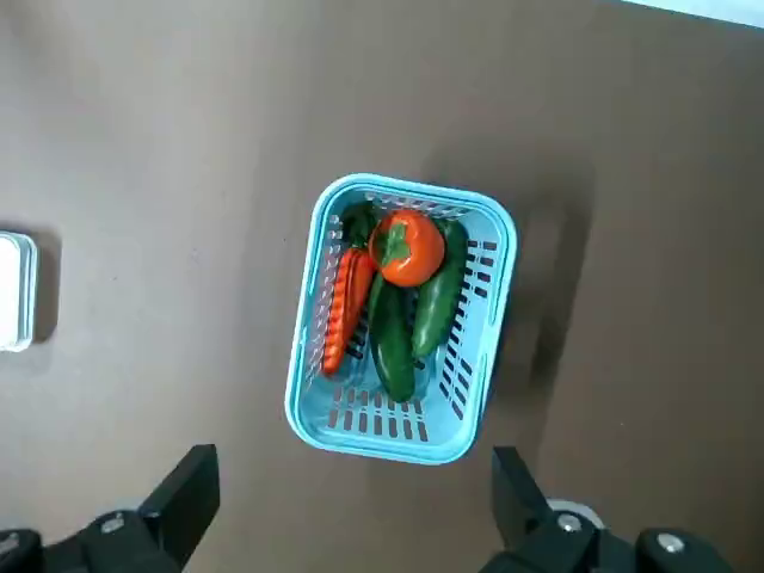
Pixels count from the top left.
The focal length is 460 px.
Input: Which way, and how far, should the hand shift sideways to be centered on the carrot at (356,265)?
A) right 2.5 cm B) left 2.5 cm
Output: B
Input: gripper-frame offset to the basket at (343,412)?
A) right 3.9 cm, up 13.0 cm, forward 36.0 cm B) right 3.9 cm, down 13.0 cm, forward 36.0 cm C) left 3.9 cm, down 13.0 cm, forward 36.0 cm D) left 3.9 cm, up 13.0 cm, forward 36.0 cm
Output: C
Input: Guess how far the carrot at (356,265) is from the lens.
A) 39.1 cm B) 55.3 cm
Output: B
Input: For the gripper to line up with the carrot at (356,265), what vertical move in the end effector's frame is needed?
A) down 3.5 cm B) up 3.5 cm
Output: B
